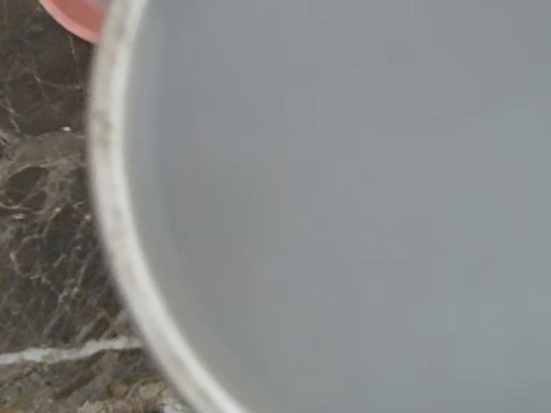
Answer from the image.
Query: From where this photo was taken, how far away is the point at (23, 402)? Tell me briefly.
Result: 15.9cm.
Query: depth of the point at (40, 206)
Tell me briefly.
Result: Its depth is about 15.9cm.
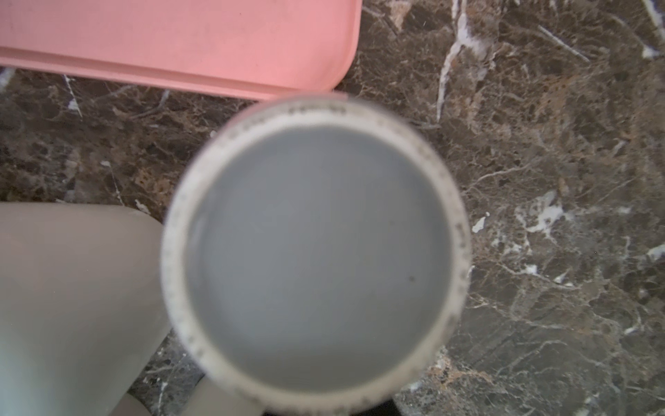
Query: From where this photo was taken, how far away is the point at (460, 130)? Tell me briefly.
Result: 14.2cm.
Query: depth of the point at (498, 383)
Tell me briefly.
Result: Its depth is about 6.2cm.
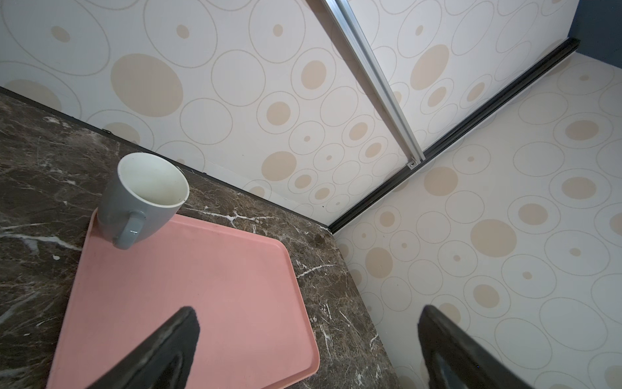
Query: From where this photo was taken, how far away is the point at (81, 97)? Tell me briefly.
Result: 35.8cm.
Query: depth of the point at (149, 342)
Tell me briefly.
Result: Its depth is about 7.2cm.
